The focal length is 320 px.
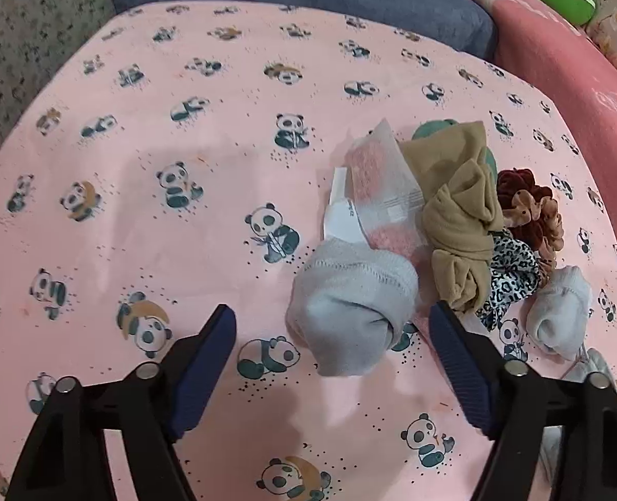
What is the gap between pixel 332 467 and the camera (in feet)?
0.453

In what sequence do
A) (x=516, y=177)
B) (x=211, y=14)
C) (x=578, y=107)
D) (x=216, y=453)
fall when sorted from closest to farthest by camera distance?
1. (x=216, y=453)
2. (x=516, y=177)
3. (x=211, y=14)
4. (x=578, y=107)

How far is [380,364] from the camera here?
0.165 meters

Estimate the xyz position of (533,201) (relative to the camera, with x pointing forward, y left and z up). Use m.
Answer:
(0.175, -0.154, 0.031)

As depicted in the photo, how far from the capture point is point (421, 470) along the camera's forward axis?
0.459 ft

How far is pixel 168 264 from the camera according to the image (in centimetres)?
17.0

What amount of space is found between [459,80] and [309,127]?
0.211m

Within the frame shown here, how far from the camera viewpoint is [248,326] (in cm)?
16.4

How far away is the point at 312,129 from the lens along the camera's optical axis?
0.223 meters

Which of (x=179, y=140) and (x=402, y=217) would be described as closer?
(x=402, y=217)

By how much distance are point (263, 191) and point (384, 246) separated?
8.2cm

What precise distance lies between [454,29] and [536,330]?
63.9cm

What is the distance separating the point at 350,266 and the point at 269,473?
11.6 centimetres

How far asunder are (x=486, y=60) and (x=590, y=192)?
19.91 inches

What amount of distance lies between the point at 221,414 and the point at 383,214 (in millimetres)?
143

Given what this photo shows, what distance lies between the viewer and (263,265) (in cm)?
17.8

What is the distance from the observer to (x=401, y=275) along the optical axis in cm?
13.7

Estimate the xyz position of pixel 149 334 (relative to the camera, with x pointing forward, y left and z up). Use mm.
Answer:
(153, 87, -48)

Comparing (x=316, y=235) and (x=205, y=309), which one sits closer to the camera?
(x=205, y=309)

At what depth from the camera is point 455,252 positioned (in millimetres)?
152

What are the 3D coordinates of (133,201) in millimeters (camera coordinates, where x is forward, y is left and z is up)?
(182, 115, 29)

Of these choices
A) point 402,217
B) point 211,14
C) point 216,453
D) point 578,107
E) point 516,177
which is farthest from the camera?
point 578,107

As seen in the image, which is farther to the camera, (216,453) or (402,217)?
(402,217)
